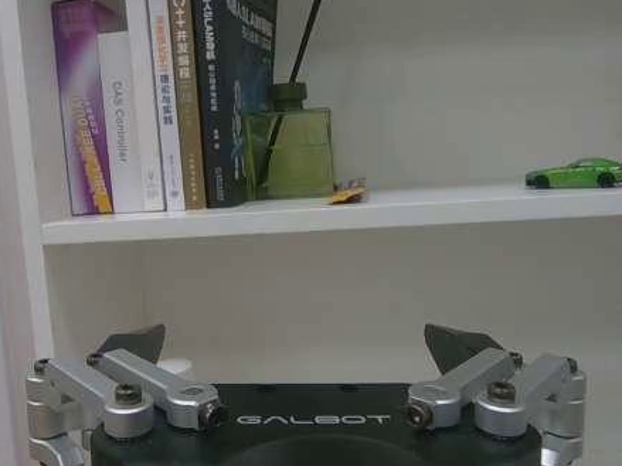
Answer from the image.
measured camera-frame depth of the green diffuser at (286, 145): 22.1 in
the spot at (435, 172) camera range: 27.0 in
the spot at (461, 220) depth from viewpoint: 17.9 in
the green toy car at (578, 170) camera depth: 19.2 in
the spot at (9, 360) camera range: 29.4 in
